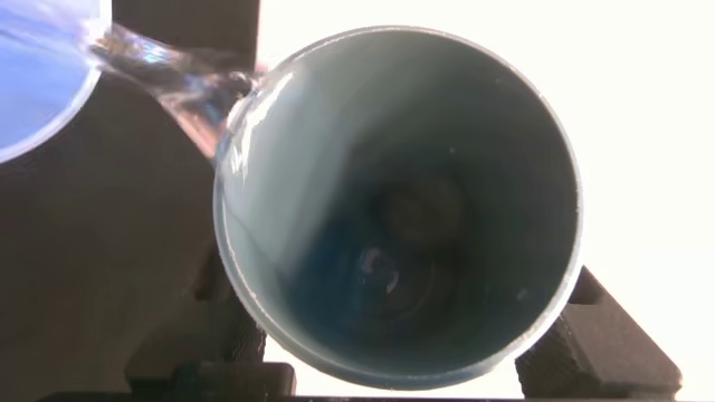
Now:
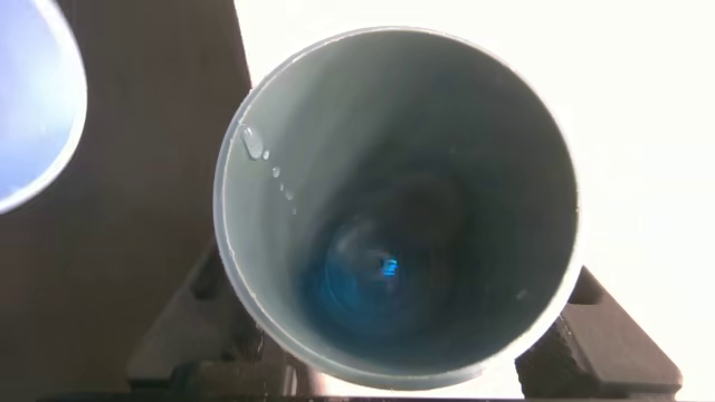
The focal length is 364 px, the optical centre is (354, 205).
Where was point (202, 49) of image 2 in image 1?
[216, 16]
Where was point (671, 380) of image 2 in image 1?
on the gripper
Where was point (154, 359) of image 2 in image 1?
on the gripper
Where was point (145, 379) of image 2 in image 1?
on the gripper
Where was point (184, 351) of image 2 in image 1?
on the gripper
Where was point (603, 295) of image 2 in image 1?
on the gripper
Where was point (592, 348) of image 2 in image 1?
on the gripper
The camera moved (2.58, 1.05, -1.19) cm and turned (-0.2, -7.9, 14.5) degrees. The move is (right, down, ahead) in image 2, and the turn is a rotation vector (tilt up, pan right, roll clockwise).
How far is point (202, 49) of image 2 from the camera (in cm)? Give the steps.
Match in image 1: (216, 16)
Lens distortion: small
Corrected for the turn = (216, 16) rotated by (0.2, 7.9, -14.5) degrees = (230, 56)
Shift in x = 230 − 202 = 28 px
Pixels from centre = 230 − 354 = -124 px
Depth = (focal length × move right − pixels from centre × move ahead) / shift = (364 × 2.58 − (-124) × (-1.19)) / 28 = (939.12 − 147.56) / 28 = 791.56 / 28 = 28.3 cm
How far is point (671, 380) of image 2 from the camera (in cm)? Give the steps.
Match in image 1: it moves with the camera, so can't triangulate
Estimated depth ≈ 6.5 cm
